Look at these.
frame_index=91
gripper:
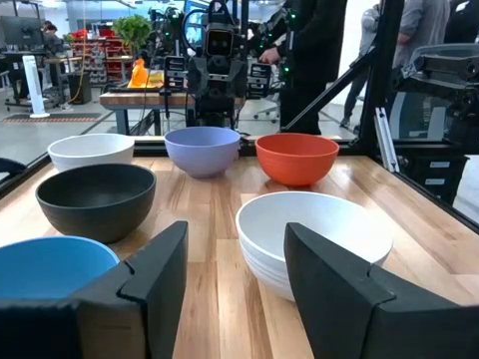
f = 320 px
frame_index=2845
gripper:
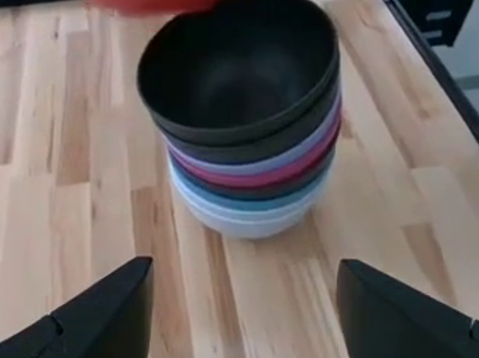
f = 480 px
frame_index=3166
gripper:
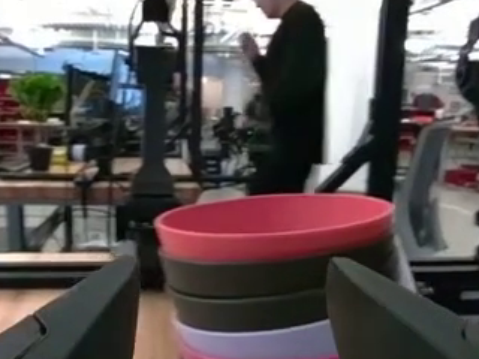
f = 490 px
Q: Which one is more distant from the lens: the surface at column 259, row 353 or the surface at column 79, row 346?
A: the surface at column 259, row 353
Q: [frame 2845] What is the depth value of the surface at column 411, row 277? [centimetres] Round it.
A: around 46 centimetres
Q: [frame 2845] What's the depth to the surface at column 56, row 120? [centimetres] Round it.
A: around 58 centimetres
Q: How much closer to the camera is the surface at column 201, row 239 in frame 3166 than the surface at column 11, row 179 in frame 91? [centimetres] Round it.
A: 31 centimetres
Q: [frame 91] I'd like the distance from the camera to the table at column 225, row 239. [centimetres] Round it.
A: around 42 centimetres
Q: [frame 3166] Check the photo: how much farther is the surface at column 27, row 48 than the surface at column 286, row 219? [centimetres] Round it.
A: around 501 centimetres
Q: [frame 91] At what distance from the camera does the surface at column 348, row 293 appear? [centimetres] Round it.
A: around 7 centimetres
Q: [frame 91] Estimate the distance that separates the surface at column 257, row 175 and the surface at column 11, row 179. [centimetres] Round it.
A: around 45 centimetres
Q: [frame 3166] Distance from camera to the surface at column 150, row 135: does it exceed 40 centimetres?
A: yep
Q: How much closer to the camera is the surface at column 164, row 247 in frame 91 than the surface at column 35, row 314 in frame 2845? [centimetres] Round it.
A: 34 centimetres
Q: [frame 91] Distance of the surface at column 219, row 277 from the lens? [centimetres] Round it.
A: around 35 centimetres
